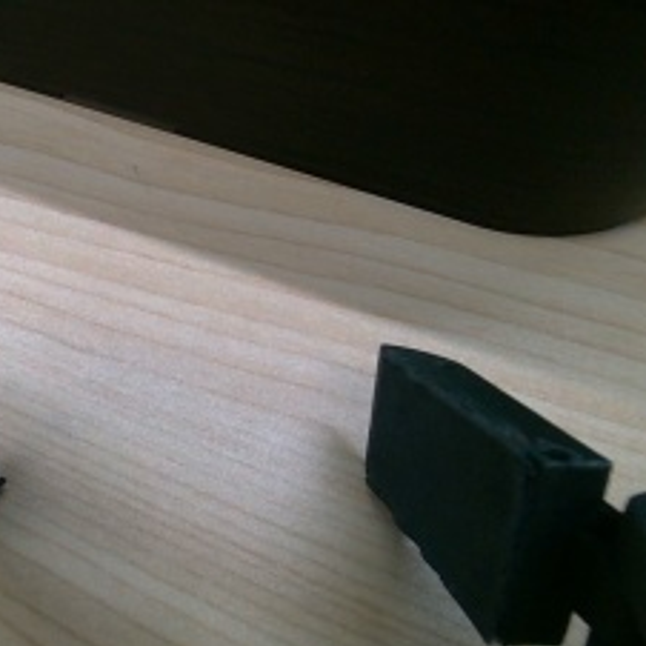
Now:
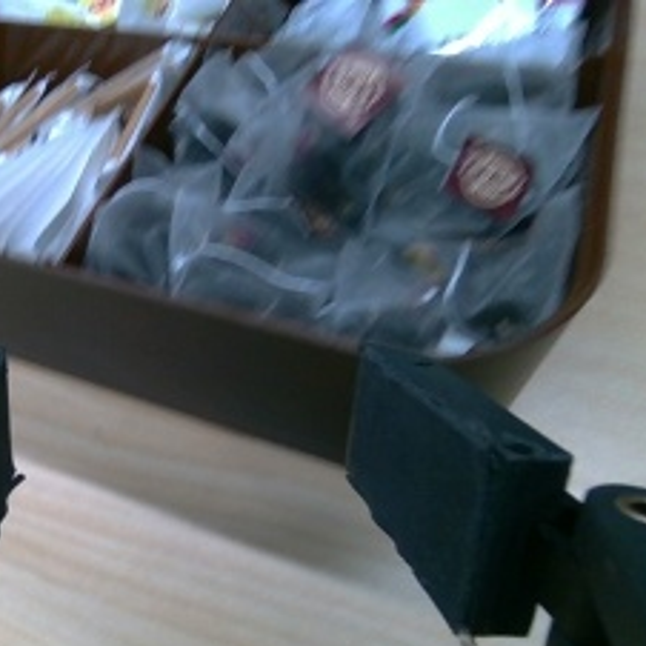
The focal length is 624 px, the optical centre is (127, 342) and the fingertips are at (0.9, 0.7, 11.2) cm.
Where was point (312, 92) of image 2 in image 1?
out of view
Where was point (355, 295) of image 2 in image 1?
out of view
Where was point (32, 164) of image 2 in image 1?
out of view
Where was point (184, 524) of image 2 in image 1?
[272, 285]
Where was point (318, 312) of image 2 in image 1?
out of view
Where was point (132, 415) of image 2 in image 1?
[186, 155]
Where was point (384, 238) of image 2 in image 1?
out of view
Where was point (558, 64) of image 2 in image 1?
out of view
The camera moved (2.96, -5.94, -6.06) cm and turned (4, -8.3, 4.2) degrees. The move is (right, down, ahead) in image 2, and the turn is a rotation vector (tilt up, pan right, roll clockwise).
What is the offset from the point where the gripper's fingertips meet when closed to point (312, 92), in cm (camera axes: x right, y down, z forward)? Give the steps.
Same point in image 1: out of view, so can't triangulate
Estimated depth ≈ 16.8 cm
Right of the camera = (x - centre x) × depth / focal length = (312 - 127) × 16.8 / 624 = 5.0 cm
Down from the camera = (y - centre y) × depth / focal length = (92 - 342) × 16.8 / 624 = -6.7 cm
Offset = (right, down, depth) - fingertips = (5.0, -6.7, 16.8) - (0.9, 0.7, 11.2) = (4.1, -7.4, 5.6) cm
Would closing now pinch that exact spot? no
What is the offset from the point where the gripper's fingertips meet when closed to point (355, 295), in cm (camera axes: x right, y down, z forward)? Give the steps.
Same point in image 1: out of view, so can't triangulate
Estimated depth ≈ 15.8 cm
Right of the camera = (x - centre x) × depth / focal length = (355 - 127) × 15.8 / 624 = 5.8 cm
Down from the camera = (y - centre y) × depth / focal length = (295 - 342) × 15.8 / 624 = -1.2 cm
Offset = (right, down, depth) - fingertips = (5.8, -1.2, 15.8) - (0.9, 0.7, 11.2) = (4.9, -1.9, 4.6) cm
Would closing now pinch that exact spot? no
